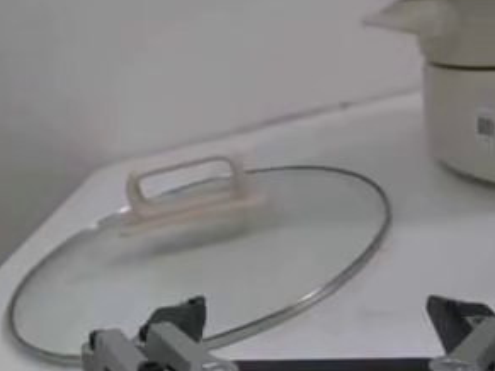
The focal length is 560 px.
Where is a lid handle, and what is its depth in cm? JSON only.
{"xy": [153, 211], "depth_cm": 42.9}
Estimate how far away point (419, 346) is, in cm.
27.4
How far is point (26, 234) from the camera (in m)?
0.819
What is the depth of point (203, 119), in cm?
76.4
